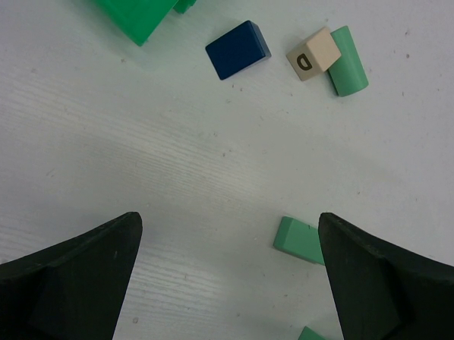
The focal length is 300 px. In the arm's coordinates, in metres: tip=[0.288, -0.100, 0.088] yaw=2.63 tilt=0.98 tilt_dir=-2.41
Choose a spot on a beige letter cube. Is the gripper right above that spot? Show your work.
Beige letter cube: pixel (318, 52)
Spot straight below the gripper: (180, 222)
Gap right in the image ≈ 0.108 m
Gap up in the image ≈ 0.144 m
Image right, in the arm's axes = (cos(yaw), sin(yaw)) = (cos(2.63), sin(2.63)) = (-0.872, 0.490)
Image up, in the arm's axes = (-sin(yaw), cos(yaw)) = (-0.490, -0.872)
Move = gap right × image right + gap up × image up = 0.108 × (-0.872, 0.490) + 0.144 × (-0.490, -0.872) = (-0.165, -0.073) m
Target = tip + move = (0.288, -0.100) + (-0.165, -0.073) = (0.123, -0.173) m
Distance to move = √((-0.165)² + (-0.073)²) = 0.180 m
Lined up (within 0.02 m)? 0.180 ≥ 0.02, so no
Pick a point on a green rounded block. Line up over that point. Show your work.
Green rounded block: pixel (347, 72)
Spot straight below the gripper: (180, 222)
Gap right in the image ≈ 0.145 m
Gap up in the image ≈ 0.135 m
Image right, in the arm's axes = (cos(yaw), sin(yaw)) = (cos(2.63), sin(2.63)) = (-0.872, 0.490)
Image up, in the arm's axes = (-sin(yaw), cos(yaw)) = (-0.490, -0.872)
Move = gap right × image right + gap up × image up = 0.145 × (-0.872, 0.490) + 0.135 × (-0.490, -0.872) = (-0.193, -0.047) m
Target = tip + move = (0.288, -0.100) + (-0.193, -0.047) = (0.095, -0.147) m
Distance to move = √((-0.193)² + (-0.047)²) = 0.199 m
Already lined up (within 0.02 m)? 0.199 ≥ 0.02, so no
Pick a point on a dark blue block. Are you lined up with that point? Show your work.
Dark blue block: pixel (241, 48)
Spot straight below the gripper: (180, 222)
Gap right in the image ≈ 0.038 m
Gap up in the image ≈ 0.134 m
Image right, in the arm's axes = (cos(yaw), sin(yaw)) = (cos(2.63), sin(2.63)) = (-0.872, 0.490)
Image up, in the arm's axes = (-sin(yaw), cos(yaw)) = (-0.490, -0.872)
Move = gap right × image right + gap up × image up = 0.038 × (-0.872, 0.490) + 0.134 × (-0.490, -0.872) = (-0.099, -0.098) m
Target = tip + move = (0.288, -0.100) + (-0.099, -0.098) = (0.189, -0.198) m
Distance to move = √((-0.099)² + (-0.098)²) = 0.139 m
Lined up (within 0.02 m)? 0.139 ≥ 0.02, so no
